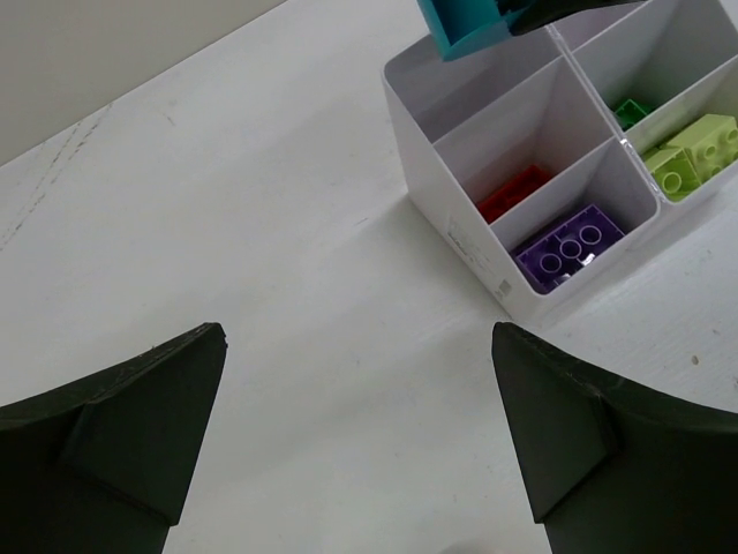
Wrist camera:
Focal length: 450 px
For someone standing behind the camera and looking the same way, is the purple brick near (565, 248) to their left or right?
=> right
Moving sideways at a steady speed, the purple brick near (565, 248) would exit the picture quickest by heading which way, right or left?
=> right
